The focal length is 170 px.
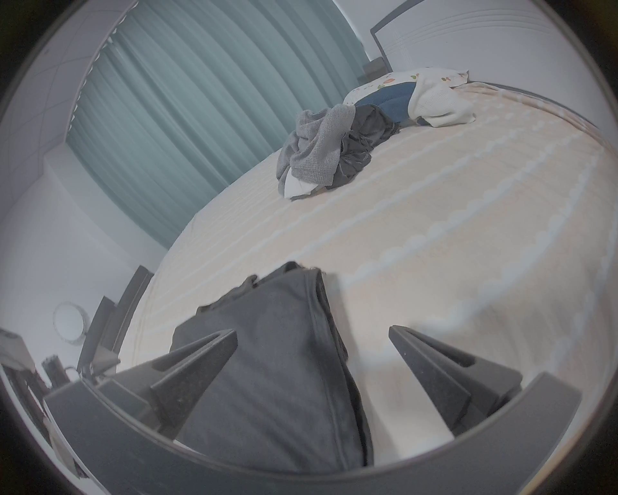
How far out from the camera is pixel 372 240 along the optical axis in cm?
18.1

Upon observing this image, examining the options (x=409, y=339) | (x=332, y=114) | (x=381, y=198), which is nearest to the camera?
(x=409, y=339)

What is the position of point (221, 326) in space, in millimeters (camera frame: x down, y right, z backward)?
(96, -106, -179)

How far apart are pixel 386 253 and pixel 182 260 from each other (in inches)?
30.12

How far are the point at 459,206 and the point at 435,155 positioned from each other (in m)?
0.131

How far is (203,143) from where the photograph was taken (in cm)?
123.9

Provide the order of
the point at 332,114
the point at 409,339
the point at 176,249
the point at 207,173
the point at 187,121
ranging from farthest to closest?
1. the point at 207,173
2. the point at 187,121
3. the point at 176,249
4. the point at 332,114
5. the point at 409,339

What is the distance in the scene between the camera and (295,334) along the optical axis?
131 mm

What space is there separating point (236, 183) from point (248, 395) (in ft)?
4.096

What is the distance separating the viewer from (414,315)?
11.3cm

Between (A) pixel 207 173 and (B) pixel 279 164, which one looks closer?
(B) pixel 279 164

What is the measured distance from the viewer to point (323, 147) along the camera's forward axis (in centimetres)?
26.2

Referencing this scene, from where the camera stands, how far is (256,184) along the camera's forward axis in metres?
0.678

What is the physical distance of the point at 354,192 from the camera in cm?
25.6

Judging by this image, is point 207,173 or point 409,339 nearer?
point 409,339

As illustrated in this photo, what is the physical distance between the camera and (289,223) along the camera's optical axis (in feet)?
0.987

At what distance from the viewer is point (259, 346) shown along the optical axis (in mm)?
138

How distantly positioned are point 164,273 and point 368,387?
3.375 ft

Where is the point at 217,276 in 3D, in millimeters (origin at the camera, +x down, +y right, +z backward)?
(62, -198, -332)

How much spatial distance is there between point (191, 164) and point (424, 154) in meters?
1.900

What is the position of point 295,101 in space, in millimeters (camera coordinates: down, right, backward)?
(-1181, -103, -1081)

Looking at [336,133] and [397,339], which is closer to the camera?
[397,339]

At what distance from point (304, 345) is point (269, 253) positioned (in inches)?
7.01
